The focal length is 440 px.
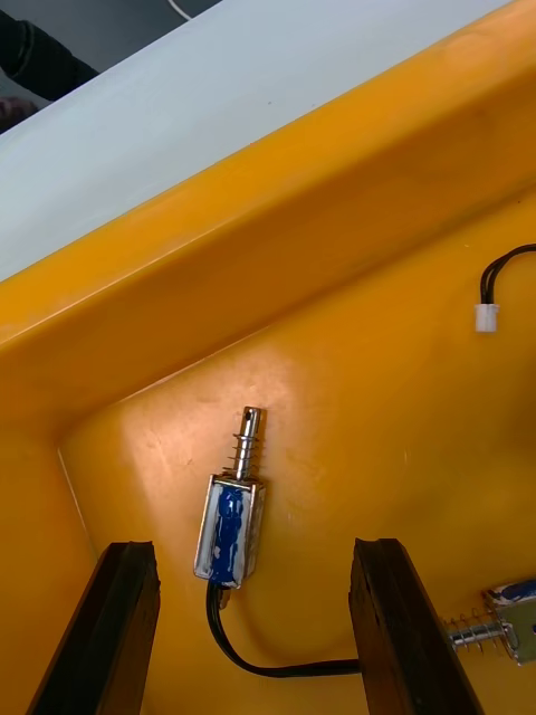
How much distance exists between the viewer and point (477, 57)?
0.09 m

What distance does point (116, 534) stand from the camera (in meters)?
0.15

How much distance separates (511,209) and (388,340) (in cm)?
5.9

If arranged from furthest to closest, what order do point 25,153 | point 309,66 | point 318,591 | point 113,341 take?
point 25,153 → point 309,66 → point 318,591 → point 113,341

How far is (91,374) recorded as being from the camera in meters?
0.13

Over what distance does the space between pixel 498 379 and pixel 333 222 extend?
0.08m

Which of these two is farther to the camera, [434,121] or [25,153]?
[25,153]

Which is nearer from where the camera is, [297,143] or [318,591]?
[297,143]

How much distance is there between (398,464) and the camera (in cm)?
13.8

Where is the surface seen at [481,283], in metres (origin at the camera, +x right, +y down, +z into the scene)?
(0.069, -0.020, 0.134)

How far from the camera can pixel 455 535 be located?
132 millimetres

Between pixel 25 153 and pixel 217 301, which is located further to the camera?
pixel 25 153

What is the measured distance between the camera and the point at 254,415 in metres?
0.14

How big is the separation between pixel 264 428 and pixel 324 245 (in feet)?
0.21

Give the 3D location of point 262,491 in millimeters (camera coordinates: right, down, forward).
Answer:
(2, 46, 140)

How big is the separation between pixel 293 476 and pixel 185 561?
4.6cm

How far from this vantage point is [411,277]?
14.7 centimetres

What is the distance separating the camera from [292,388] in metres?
0.15

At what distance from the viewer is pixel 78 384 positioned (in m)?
0.13

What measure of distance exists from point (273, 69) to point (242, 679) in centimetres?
22.1

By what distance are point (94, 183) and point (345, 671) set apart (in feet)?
0.65

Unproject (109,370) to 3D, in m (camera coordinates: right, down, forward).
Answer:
(-0.044, 0.007, 0.132)

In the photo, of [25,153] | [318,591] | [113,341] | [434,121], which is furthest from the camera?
[25,153]
